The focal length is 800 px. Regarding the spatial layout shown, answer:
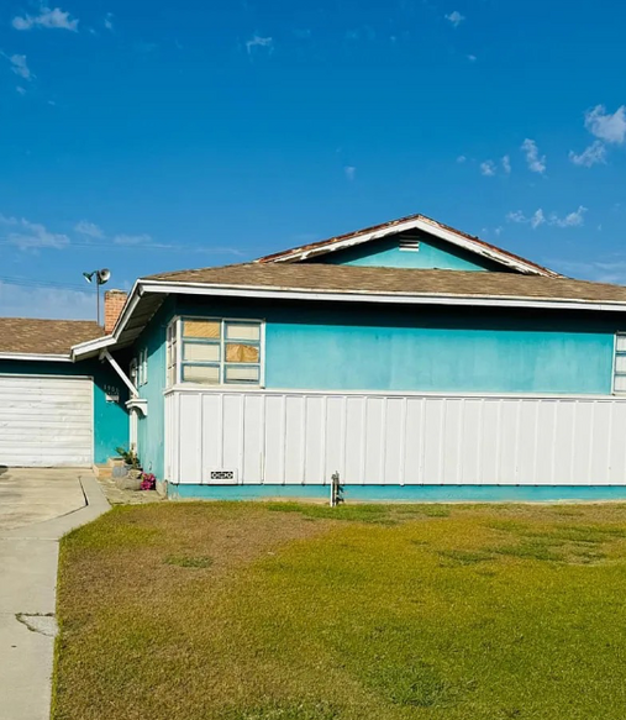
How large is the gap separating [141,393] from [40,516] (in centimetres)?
770

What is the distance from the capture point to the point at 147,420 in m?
16.0

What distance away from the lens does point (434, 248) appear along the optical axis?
16.2 m

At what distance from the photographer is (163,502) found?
11787mm

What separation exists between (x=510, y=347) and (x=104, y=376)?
434 inches

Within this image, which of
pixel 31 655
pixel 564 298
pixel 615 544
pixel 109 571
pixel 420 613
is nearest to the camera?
pixel 31 655

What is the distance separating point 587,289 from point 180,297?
7.00 meters

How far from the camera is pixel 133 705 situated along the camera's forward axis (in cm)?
395

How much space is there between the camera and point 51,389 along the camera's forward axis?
19.6 m

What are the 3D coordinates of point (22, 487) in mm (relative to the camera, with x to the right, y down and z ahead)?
(-5134, 2253, 14158)

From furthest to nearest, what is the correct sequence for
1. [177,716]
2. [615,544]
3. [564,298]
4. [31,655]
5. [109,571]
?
[564,298] → [615,544] → [109,571] → [31,655] → [177,716]

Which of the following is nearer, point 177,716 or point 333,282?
point 177,716

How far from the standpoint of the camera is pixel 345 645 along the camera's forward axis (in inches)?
195

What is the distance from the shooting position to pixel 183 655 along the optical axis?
473 cm

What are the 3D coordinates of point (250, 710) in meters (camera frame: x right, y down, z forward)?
(-0.31, 1.73, 3.91)

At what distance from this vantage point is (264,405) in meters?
12.1

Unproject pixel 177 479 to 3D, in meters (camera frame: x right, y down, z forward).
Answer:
(-2.03, 1.79, 11.93)

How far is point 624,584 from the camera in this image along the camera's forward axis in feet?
22.0

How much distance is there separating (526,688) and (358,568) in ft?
10.3

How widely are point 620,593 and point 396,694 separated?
10.0ft

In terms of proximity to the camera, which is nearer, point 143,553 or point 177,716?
point 177,716

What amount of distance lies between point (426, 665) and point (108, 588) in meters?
2.94

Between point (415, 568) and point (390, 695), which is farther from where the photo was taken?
point (415, 568)
